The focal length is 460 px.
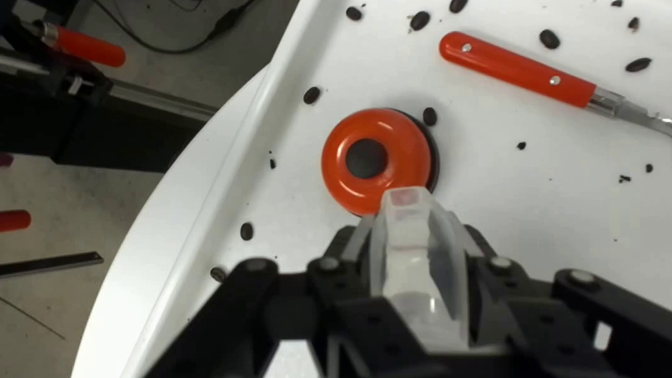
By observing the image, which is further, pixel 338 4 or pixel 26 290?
pixel 26 290

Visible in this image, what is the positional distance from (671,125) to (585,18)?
0.238 feet

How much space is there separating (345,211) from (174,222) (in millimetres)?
136

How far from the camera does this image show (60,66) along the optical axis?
0.31 m

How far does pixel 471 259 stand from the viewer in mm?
135

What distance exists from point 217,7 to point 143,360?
1.00 metres

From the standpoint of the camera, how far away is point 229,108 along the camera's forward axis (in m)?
0.33

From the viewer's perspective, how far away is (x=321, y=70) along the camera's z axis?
30.5 cm

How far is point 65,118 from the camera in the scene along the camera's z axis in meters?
0.47

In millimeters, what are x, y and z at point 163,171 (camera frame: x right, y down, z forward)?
(-248, -25, 656)

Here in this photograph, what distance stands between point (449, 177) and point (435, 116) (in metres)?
0.04

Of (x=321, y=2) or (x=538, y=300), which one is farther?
(x=321, y=2)

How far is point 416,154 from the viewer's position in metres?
0.25

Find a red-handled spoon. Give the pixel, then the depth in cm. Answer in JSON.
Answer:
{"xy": [519, 69], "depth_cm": 26.2}

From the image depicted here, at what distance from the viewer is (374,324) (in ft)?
0.31

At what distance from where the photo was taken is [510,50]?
272 millimetres

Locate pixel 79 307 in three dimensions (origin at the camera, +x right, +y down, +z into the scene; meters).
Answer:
(-0.723, 0.333, 1.270)

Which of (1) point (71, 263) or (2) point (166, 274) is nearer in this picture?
(2) point (166, 274)
